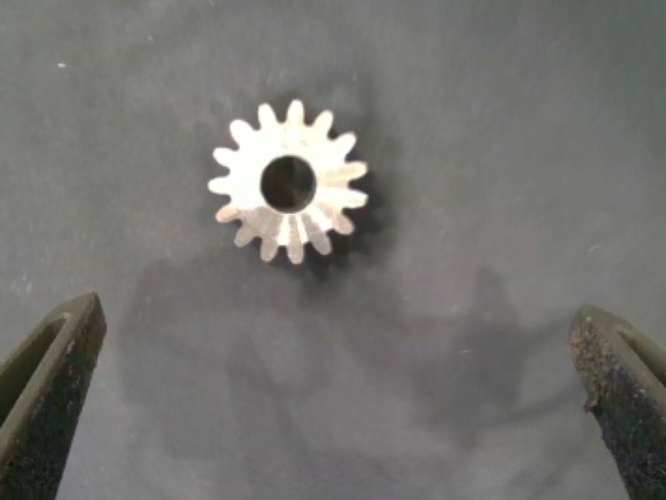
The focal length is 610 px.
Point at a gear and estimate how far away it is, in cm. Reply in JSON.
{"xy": [283, 186], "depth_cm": 17.0}
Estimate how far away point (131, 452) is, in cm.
20.7
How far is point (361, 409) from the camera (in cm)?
20.6
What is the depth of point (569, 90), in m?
0.178
